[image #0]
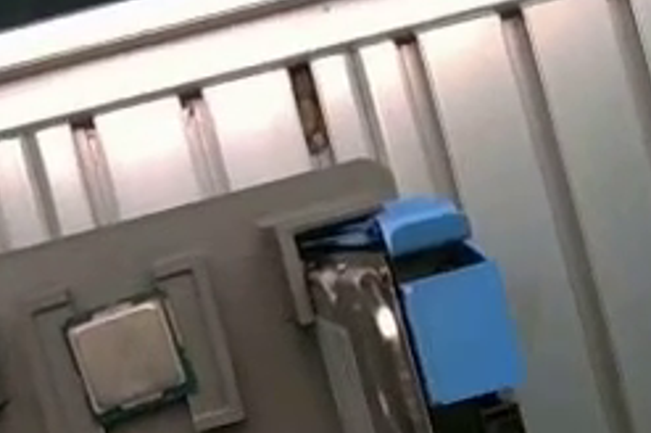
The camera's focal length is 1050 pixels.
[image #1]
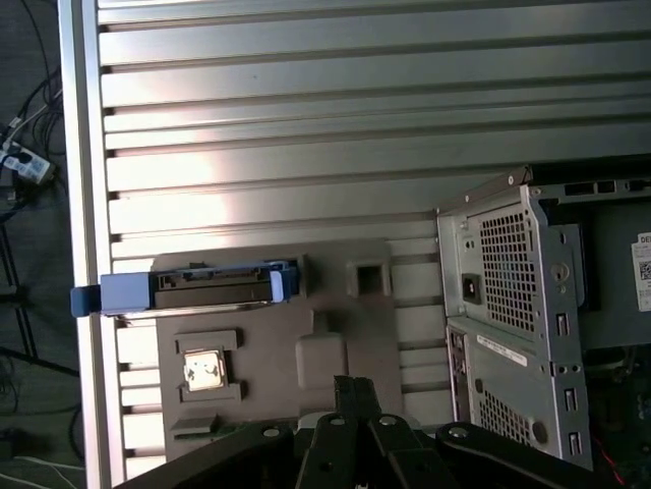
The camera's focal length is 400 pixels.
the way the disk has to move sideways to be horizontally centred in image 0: left.
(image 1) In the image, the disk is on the left.
